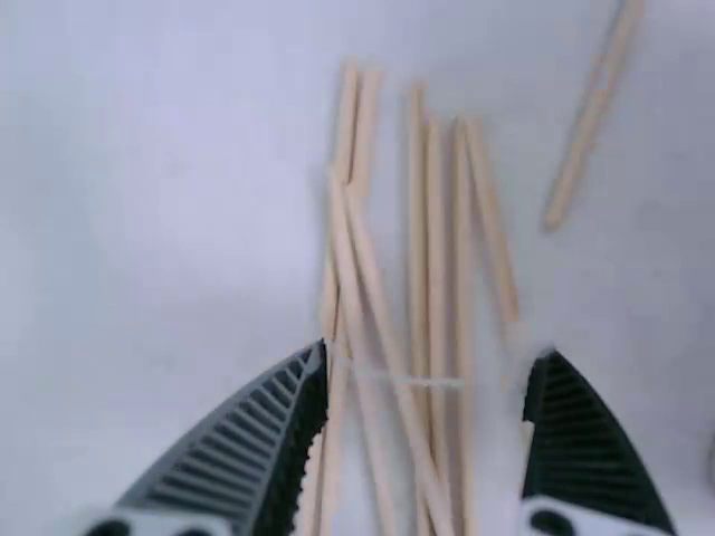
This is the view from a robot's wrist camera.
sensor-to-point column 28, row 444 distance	197mm.
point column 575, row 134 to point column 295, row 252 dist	101mm.
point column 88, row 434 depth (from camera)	193mm.
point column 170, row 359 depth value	187mm.
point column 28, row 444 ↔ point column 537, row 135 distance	220mm.
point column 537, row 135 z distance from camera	165mm.
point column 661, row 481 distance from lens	165mm.
